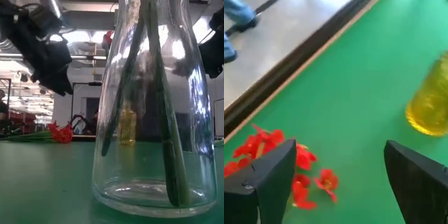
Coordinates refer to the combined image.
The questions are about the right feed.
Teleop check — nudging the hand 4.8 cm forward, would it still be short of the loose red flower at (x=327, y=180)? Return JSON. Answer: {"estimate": true}
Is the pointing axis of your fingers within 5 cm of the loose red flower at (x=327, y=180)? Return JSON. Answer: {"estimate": false}
